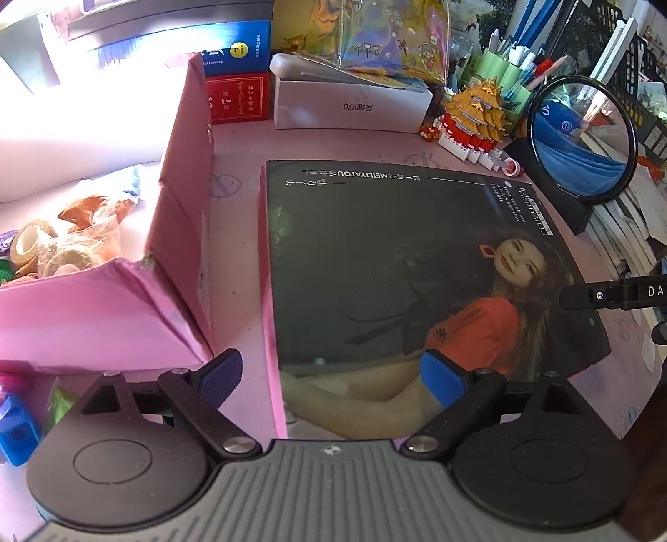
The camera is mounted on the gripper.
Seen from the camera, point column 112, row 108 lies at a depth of 188 millimetres.
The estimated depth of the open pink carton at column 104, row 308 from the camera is 95 millimetres.
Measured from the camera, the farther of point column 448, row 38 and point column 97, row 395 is point column 448, row 38.
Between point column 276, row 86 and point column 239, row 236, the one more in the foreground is point column 239, row 236.
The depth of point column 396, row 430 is 142 millimetres.
